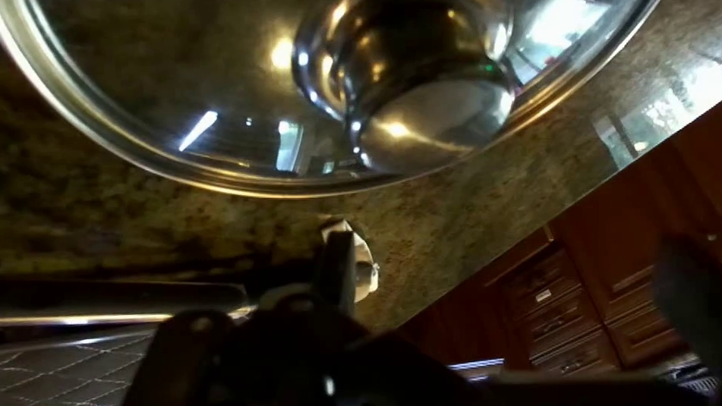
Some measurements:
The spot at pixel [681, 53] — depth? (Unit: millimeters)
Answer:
238 mm
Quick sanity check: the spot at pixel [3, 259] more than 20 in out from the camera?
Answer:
nope
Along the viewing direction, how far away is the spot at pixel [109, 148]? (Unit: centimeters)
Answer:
18.5 cm
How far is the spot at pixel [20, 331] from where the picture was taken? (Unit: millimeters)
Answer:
243 mm
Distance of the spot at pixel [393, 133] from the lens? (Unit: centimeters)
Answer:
13.7 cm
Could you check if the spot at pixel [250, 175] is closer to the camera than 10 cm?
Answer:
nope
